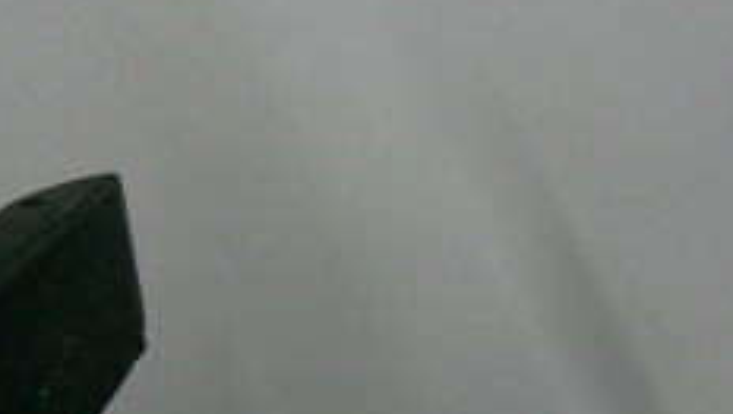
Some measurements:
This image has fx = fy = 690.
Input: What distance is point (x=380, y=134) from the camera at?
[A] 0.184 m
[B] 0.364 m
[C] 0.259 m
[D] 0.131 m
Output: [A]
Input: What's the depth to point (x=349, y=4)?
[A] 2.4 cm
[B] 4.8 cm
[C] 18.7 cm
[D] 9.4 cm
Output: [C]
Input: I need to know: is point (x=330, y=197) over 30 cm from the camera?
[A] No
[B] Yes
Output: [A]
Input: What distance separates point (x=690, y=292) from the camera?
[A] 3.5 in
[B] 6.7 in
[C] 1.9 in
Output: [B]
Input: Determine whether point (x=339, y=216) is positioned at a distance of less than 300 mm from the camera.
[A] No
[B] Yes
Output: [B]
